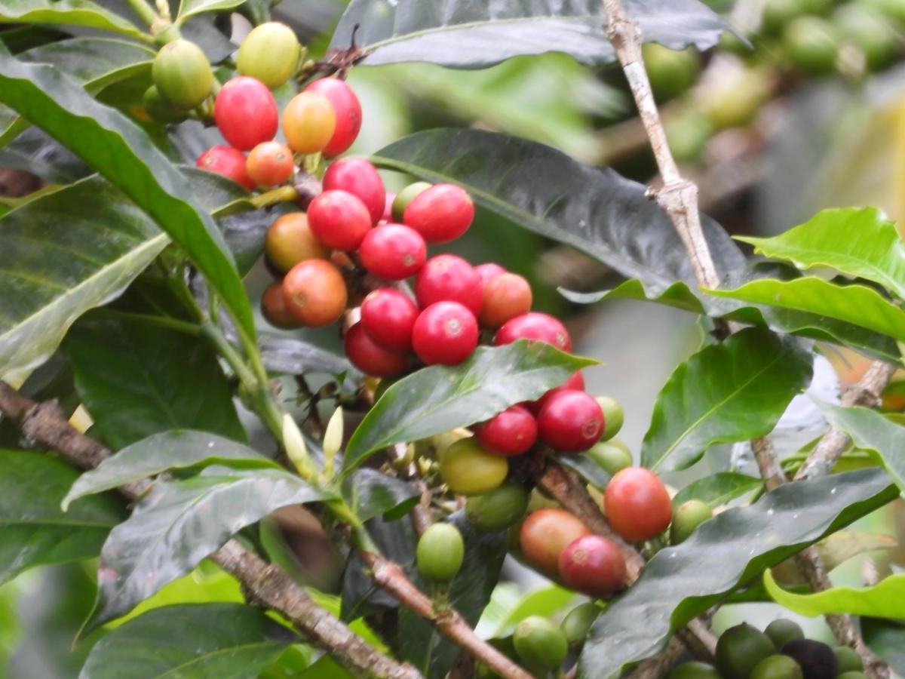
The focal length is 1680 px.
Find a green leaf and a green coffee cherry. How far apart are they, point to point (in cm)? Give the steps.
Green leaf: pixel (461, 394), depth: about 33.0 cm
Green coffee cherry: pixel (182, 73), depth: about 35.0 cm
Gap in the image plane: about 8.8 cm
Depth gap = 35.0 - 33.0 = 2.0 cm
Straight-line distance = sqrt(gap in the image plane^2 + depth gap^2) = sqrt(8.8^2 + 2.0^2) = 9.0 cm
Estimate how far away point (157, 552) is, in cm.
30.4
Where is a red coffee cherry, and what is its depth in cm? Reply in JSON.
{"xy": [342, 112], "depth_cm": 36.5}
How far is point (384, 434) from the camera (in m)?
0.330
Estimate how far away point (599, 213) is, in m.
0.385
